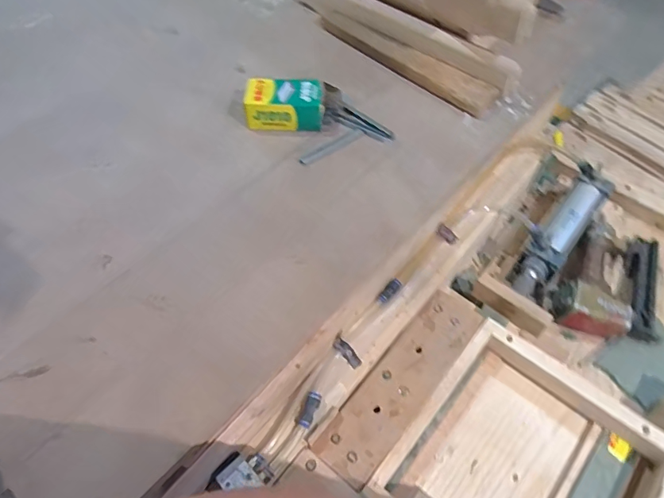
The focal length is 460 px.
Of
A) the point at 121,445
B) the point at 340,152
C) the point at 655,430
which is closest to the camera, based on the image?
the point at 121,445

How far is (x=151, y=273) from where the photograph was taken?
608 millimetres

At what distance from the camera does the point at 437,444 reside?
611mm

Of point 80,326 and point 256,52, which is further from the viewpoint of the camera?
point 256,52

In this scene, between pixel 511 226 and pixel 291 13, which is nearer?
pixel 511 226

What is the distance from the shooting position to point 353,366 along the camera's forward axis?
2.004ft

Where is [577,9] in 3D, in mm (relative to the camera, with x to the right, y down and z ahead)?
(484, -472, 886)

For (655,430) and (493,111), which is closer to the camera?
(655,430)

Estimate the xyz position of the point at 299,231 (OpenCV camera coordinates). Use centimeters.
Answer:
(-4.4, -2.4, 63.8)

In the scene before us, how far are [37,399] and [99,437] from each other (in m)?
0.086

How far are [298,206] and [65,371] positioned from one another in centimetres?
34.3

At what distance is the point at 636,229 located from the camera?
811 mm

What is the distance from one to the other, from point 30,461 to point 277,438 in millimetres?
252

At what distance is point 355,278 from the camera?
2.009ft

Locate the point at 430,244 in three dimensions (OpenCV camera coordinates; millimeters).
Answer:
(150, -7, 701)

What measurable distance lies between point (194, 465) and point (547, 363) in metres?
0.467

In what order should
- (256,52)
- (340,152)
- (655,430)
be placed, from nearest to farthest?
(655,430) < (340,152) < (256,52)

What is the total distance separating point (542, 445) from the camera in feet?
1.994

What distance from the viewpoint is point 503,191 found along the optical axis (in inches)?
29.98

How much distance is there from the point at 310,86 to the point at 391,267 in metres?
0.312

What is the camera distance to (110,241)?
627 millimetres

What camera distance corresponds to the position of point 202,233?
63.9cm

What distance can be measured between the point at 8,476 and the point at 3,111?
112.3cm
